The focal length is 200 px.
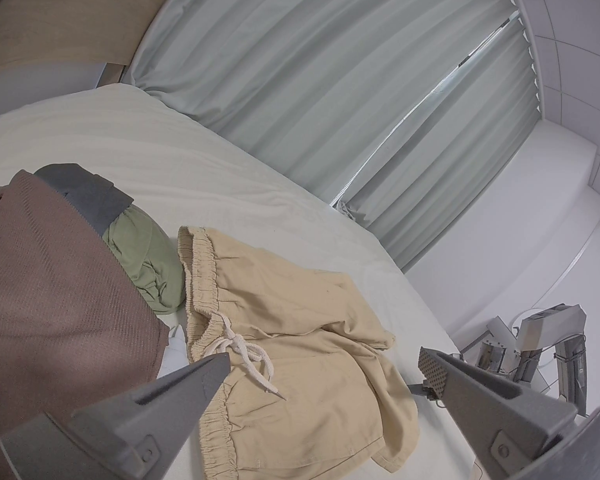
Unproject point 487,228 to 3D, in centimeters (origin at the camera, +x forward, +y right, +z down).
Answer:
(162.7, 198.7, -16.0)

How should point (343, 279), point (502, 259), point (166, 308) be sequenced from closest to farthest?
point (166, 308)
point (343, 279)
point (502, 259)

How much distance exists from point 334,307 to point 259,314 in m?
0.15

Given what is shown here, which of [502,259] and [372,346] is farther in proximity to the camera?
[502,259]

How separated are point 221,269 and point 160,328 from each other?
9.7 cm

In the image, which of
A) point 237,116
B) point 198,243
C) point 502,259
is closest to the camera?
point 198,243

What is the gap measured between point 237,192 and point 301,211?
1.101ft

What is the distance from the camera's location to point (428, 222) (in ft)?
5.61

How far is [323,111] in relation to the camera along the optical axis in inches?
39.51

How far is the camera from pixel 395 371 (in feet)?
1.04

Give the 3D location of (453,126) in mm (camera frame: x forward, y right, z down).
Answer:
(1145, 1106, -869)

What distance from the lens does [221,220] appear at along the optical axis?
0.41 m

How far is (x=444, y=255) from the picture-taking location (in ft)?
6.21

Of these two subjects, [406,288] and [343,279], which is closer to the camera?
[343,279]

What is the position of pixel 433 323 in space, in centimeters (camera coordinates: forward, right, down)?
(88.7, 70.7, 44.0)

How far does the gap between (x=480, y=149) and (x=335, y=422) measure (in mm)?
2203

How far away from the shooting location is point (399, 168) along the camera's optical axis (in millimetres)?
1305

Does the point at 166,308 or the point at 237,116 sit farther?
the point at 237,116

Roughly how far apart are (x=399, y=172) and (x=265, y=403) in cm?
153.2

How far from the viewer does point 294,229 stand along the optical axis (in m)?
0.63

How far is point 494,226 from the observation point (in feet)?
5.21

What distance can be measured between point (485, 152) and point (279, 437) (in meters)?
2.35

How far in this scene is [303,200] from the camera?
1.01 m
